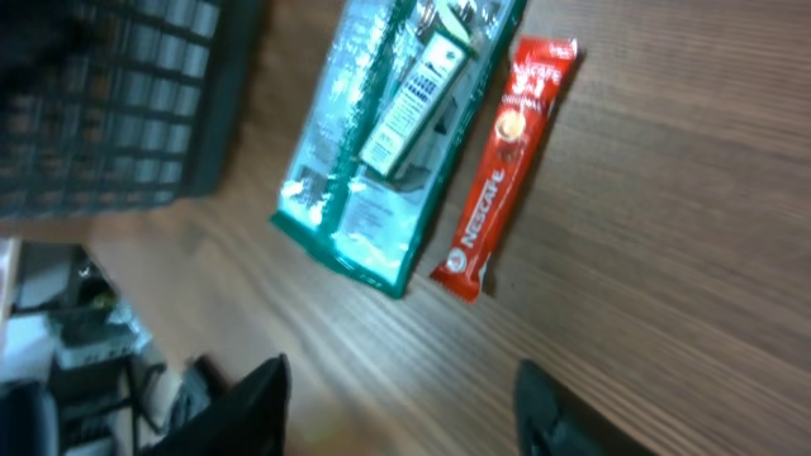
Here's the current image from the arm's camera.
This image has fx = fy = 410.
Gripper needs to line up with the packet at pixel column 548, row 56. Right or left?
Right
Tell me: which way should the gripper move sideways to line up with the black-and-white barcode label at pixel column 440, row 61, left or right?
Right
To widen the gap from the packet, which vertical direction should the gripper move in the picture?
Down
